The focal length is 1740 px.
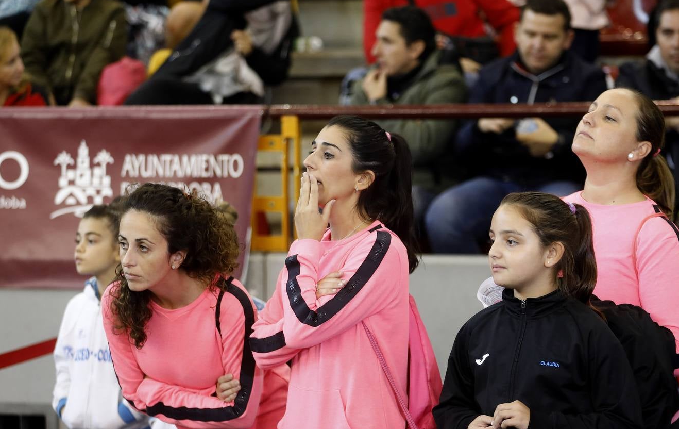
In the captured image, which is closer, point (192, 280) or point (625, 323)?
point (625, 323)

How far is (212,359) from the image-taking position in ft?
21.0

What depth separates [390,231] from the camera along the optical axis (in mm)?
6039

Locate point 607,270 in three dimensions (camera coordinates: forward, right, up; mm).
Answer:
(6022, 926, -193)

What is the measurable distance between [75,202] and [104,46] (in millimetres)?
3802

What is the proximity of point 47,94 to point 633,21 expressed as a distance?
5.77 meters

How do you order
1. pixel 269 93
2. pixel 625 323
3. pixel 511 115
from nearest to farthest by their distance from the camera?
pixel 625 323 → pixel 511 115 → pixel 269 93

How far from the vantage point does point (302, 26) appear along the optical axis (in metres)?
15.7

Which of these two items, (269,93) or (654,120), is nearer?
(654,120)

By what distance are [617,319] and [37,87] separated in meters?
6.78

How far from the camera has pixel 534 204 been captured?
5.55 m

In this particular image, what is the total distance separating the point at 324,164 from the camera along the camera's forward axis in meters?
6.00

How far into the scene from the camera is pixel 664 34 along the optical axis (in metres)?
10.8

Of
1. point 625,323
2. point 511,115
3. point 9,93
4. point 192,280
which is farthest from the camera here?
point 9,93

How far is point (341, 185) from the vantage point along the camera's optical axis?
19.7ft

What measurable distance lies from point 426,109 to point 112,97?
371 cm

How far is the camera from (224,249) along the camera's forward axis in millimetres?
6672

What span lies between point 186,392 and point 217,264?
1.79 ft

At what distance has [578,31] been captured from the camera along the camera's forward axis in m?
12.4

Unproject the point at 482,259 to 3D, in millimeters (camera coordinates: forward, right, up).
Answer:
(9069, 745, -235)

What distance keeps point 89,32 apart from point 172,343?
692 cm

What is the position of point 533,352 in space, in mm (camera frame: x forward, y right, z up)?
(5299, 592, -420)

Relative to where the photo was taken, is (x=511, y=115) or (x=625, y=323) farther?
(x=511, y=115)
